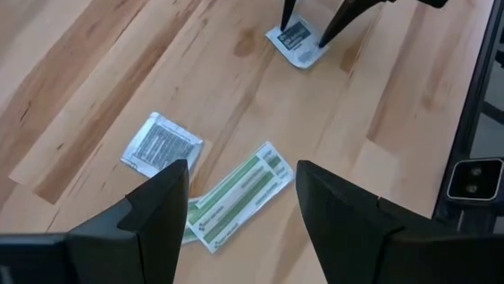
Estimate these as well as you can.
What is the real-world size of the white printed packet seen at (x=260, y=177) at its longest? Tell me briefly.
About 0.105 metres, I think.

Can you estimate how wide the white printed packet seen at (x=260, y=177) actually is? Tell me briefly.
0.041 metres, roughly.

